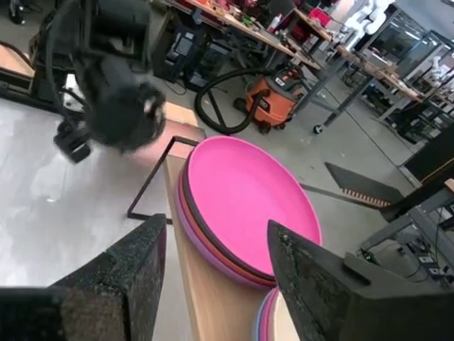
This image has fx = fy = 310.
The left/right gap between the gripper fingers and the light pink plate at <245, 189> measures 6.7 centimeters to the right.
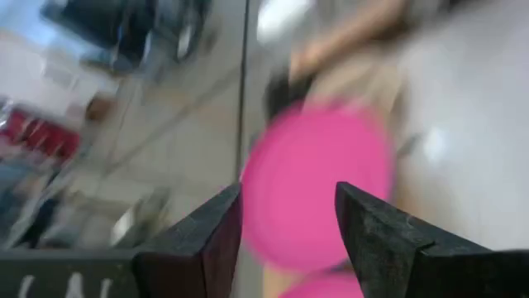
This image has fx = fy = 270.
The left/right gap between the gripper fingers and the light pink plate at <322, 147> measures 5.0 centimeters to the right.
